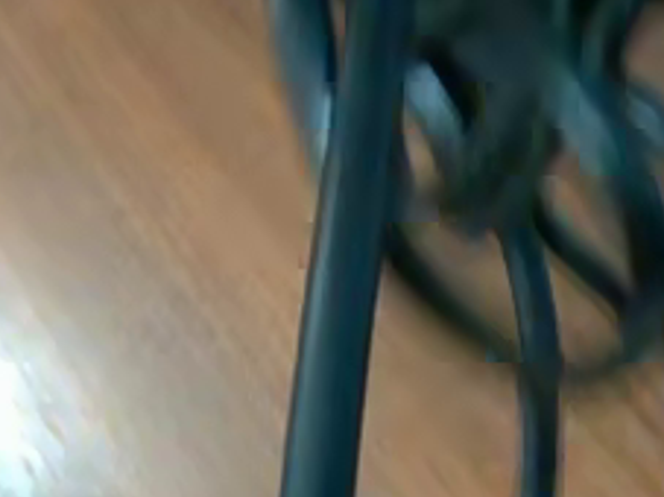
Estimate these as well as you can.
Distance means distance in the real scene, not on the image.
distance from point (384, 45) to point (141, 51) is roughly 47 cm
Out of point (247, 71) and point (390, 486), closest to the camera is point (390, 486).
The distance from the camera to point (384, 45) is 9 cm.
